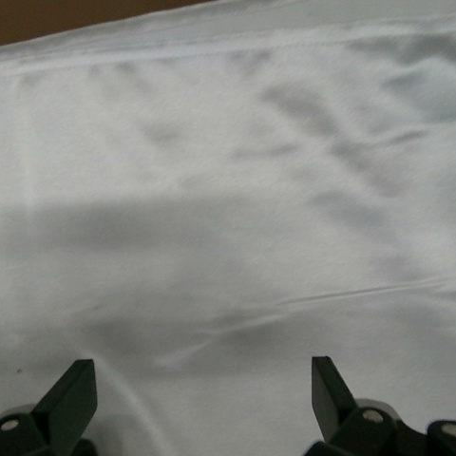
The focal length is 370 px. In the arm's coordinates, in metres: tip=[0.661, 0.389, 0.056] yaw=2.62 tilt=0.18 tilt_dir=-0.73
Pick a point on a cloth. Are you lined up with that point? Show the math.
Cloth: at (202, 214)
Going straight down, the gripper lands at: (226, 323)
Offset right in the picture ≈ -0.013 m
Offset up in the picture ≈ 0.065 m
Picture right, in the arm's axes = (cos(yaw), sin(yaw)) = (cos(2.62), sin(2.62)) = (-0.867, 0.498)
Picture up, in the arm's axes = (-sin(yaw), cos(yaw)) = (-0.498, -0.867)
Move = offset right · picture right + offset up · picture up = -0.013 · (-0.867, 0.498) + 0.065 · (-0.498, -0.867) = (-0.021, -0.063) m
New position = tip + move = (0.661, 0.389) + (-0.021, -0.063) = (0.640, 0.326) m
Length of the move = √((-0.021)² + (-0.063)²) = 0.066 m
Lined up (within 0.02 m)? 0.066 ≥ 0.02, so no
